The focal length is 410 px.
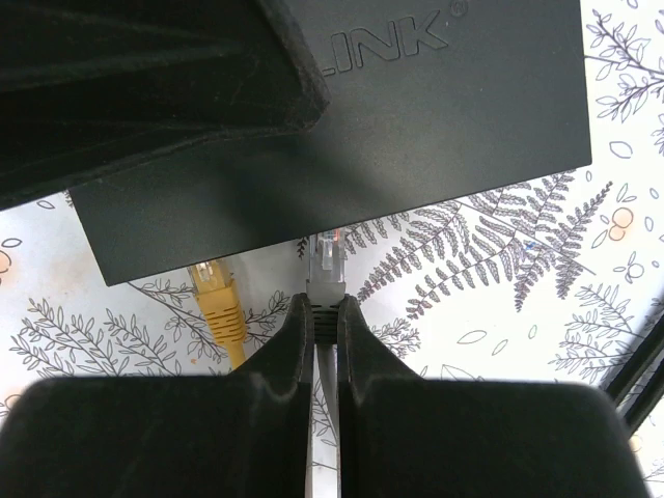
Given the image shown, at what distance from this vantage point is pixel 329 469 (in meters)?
0.179

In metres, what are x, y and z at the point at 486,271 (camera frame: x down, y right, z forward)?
(0.007, 0.061, 0.162)

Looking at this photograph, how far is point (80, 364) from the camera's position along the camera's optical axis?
15.8 cm

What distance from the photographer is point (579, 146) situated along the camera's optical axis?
127mm

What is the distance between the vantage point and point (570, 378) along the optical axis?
6.96 inches

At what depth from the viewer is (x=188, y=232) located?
123 mm

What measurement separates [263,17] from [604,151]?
146 mm

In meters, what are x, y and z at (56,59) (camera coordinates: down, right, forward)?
(-0.025, -0.035, 0.051)

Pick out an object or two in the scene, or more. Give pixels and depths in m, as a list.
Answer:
- desk [498,311]: 0.166 m
- yellow plug [213,282]: 0.141 m
- switch [446,114]: 0.121 m

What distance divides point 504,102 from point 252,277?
0.104m

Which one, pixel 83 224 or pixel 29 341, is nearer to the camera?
pixel 83 224

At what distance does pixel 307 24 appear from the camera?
113 millimetres

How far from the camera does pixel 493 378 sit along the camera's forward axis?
0.180 m

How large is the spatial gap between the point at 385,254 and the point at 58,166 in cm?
11.3

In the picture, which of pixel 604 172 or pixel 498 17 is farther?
pixel 604 172

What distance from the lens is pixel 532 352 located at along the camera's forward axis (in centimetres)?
17.2

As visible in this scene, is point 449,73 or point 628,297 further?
point 628,297

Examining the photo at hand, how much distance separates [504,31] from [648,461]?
0.674 ft
